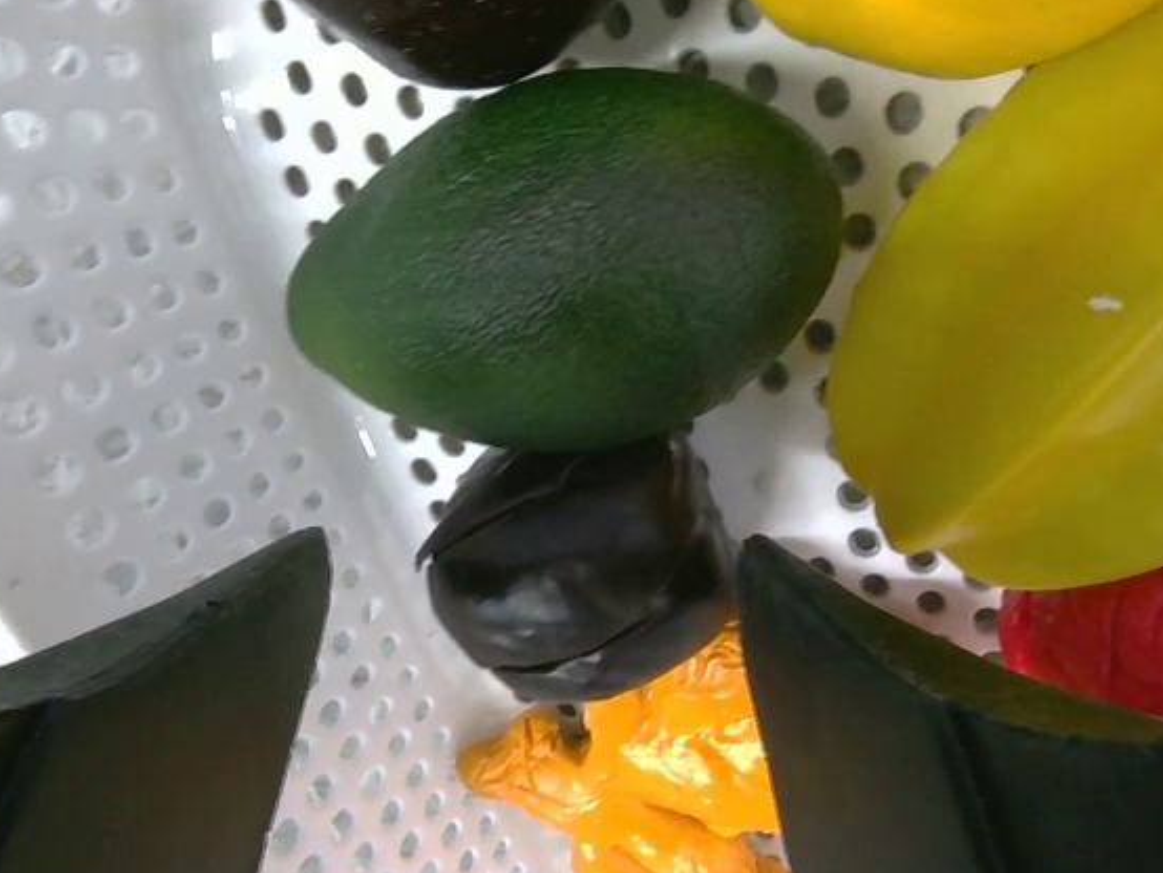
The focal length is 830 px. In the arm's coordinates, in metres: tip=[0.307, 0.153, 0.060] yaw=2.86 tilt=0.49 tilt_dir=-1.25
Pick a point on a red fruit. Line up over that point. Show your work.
Red fruit: at (1124, 643)
Going straight down, the gripper lands at: (526, 553)
Gap right in the picture: about 0.093 m
Gap up in the picture: about 0.005 m (as if seen from straight overhead; perspective puts the point's pixel below the landing spot)
Picture right, in the arm's axes = (cos(yaw), sin(yaw)) = (cos(2.86), sin(2.86)) = (-0.961, 0.278)
Picture up, in the arm's axes = (-sin(yaw), cos(yaw)) = (-0.278, -0.961)
Move = gap right * picture right + gap up * picture up = 0.093 * (-0.961, 0.278) + 0.005 * (-0.278, -0.961) = (-0.091, 0.021) m
Target = tip + move = (0.307, 0.153) + (-0.091, 0.021) = (0.216, 0.174) m
Length of the move = sqrt((-0.091)^2 + 0.021^2) = 0.093 m
Lined up before the move (within 0.02 m)? 0.093 >= 0.02, so no
